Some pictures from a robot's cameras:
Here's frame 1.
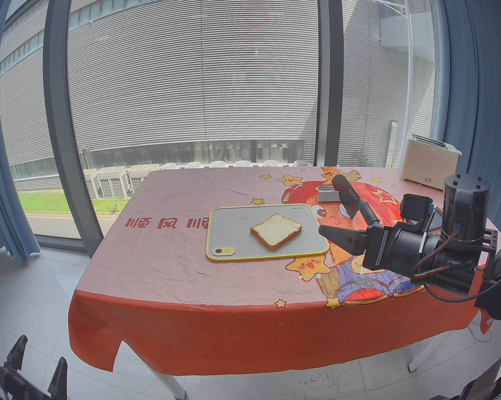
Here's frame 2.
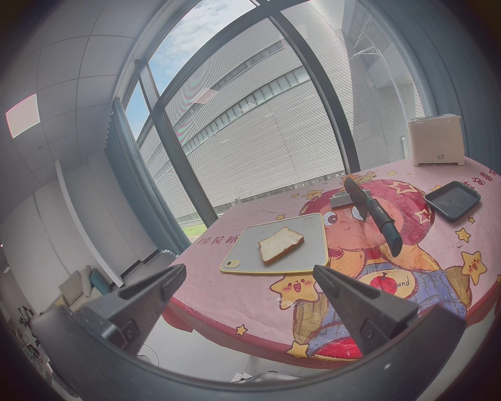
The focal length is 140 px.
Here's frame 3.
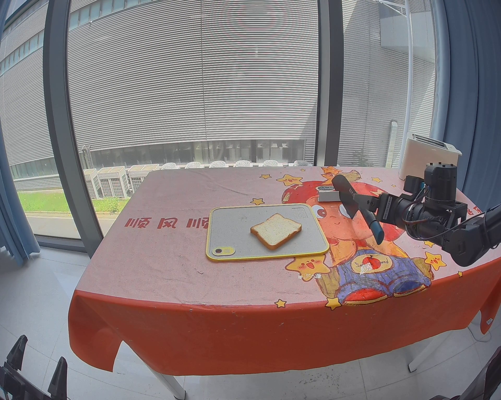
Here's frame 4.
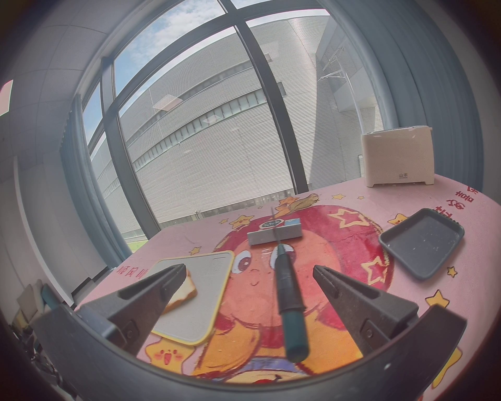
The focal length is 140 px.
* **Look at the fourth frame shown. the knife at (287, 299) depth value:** 96mm
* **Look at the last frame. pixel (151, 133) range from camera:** 872mm
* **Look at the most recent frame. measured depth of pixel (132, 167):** 1034mm
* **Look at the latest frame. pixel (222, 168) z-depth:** 884mm
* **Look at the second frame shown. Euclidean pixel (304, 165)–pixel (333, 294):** 944mm
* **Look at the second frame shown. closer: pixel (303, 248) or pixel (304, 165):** pixel (303, 248)
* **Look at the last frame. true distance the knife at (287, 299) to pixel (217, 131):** 903mm
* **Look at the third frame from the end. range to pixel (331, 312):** 124mm
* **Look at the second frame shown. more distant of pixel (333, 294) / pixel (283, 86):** pixel (283, 86)
